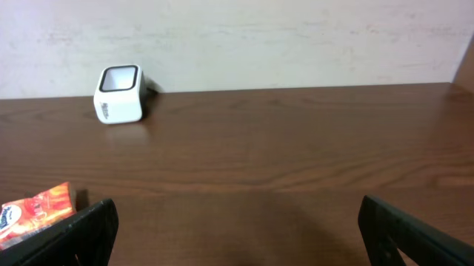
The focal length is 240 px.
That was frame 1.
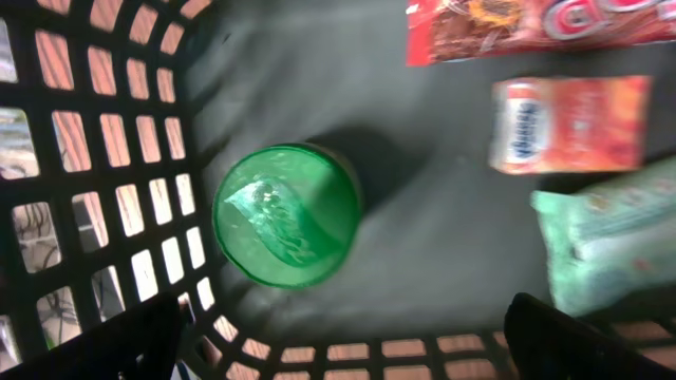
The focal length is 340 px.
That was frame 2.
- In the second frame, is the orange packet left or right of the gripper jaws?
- right
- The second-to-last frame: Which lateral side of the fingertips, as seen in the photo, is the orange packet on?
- left
